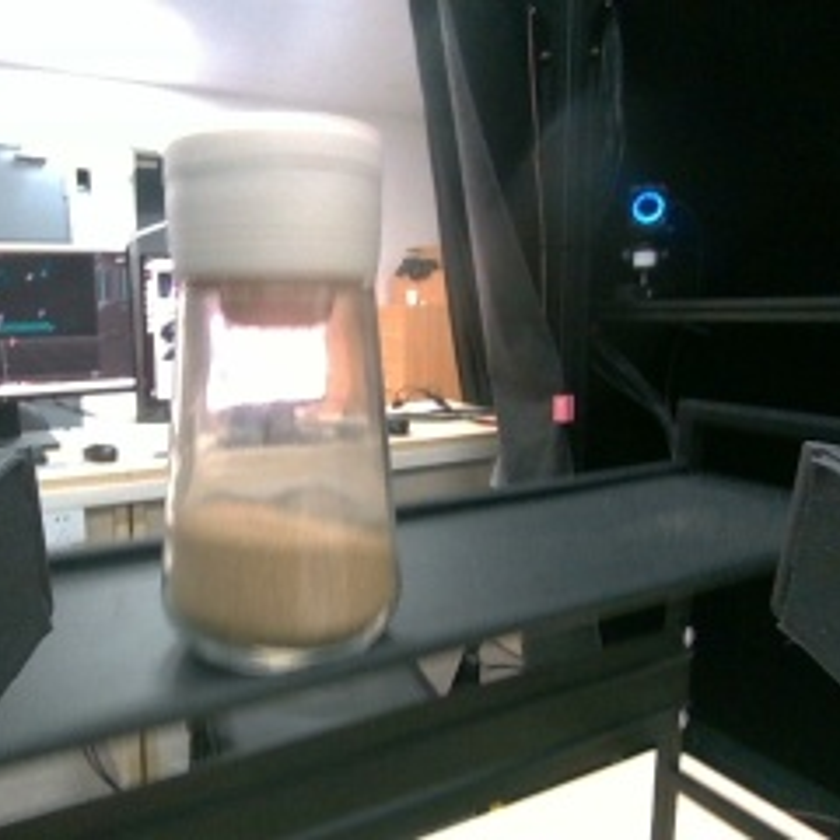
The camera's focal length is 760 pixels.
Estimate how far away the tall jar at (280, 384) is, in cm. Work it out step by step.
Physical size ≈ 14.2 cm
Endpoints: (280, 117), (280, 673)
Apparent size = 673 - 117 = 556 px
Distance = focal length × physical size / apparent size = 760 × 14.2 / 556 = 19.4 cm
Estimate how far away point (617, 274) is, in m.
1.565
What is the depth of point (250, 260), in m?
0.194
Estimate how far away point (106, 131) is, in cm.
345.0
